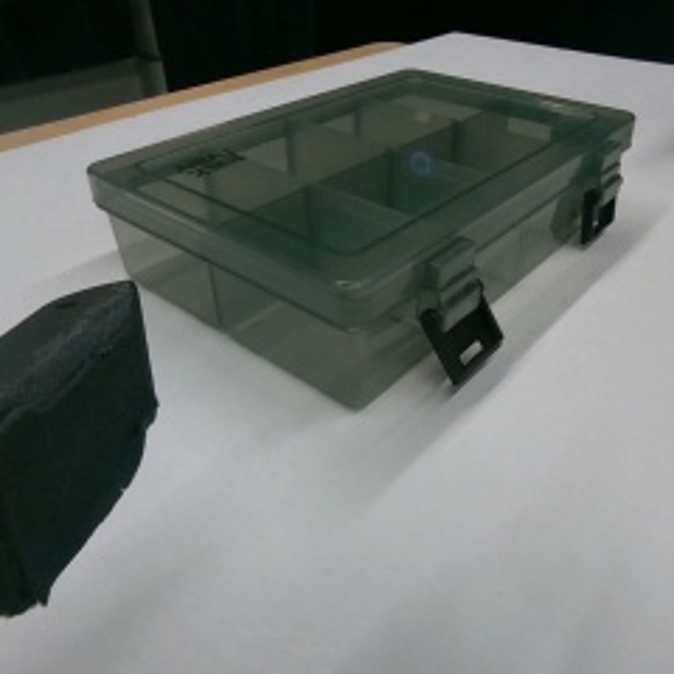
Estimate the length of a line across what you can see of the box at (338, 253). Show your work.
Physical span ≈ 19.0 cm
Edges: (174, 302), (618, 170)
Span in pixels = √((618 - 174)² + (302 - 170)²) = 463 px
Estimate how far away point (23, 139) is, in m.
0.440
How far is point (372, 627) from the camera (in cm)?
13.2
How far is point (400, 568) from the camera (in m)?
0.143
